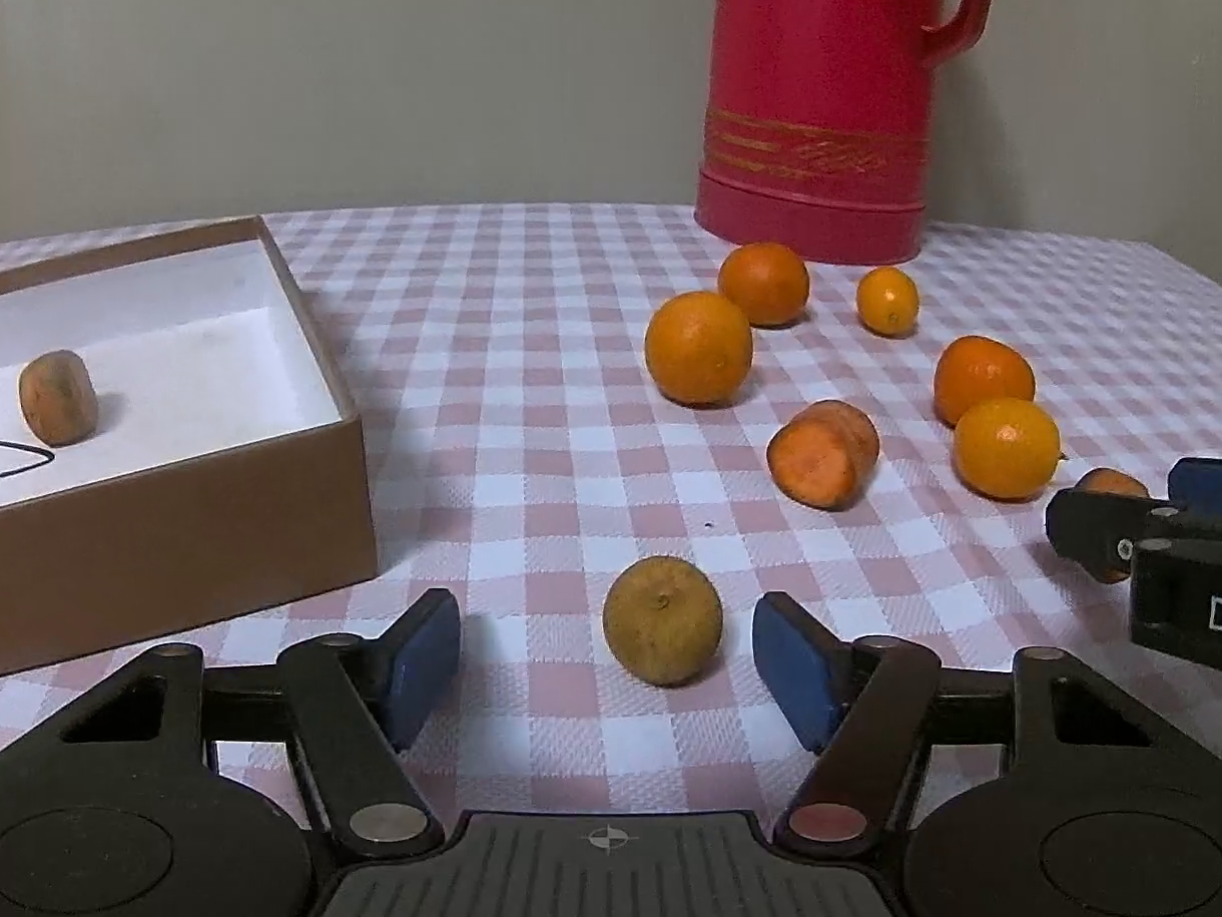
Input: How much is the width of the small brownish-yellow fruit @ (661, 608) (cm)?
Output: Around 2.7 cm
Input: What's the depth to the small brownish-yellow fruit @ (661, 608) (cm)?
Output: Around 15.1 cm
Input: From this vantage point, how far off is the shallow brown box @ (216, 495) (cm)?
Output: Around 14.9 cm
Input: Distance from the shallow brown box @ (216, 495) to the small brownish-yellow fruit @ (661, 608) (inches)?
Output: Around 3.9 in
